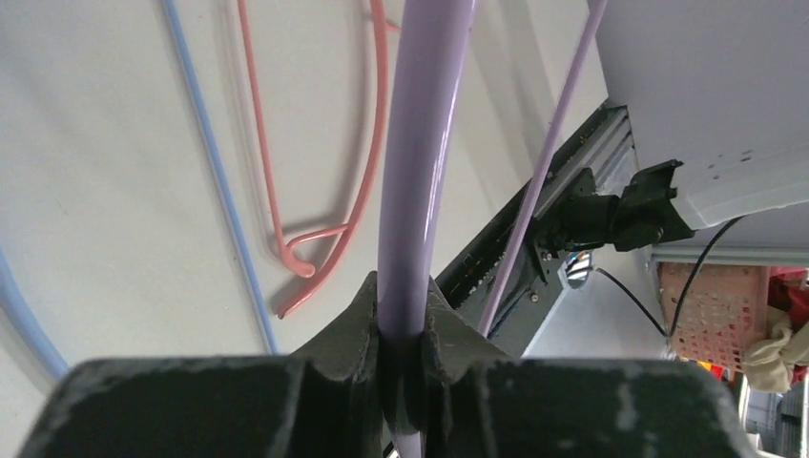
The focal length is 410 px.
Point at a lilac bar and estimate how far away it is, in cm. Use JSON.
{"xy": [436, 23], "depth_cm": 6.1}
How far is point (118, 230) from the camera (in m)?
0.22
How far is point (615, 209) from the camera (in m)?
0.48
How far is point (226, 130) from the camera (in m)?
0.26
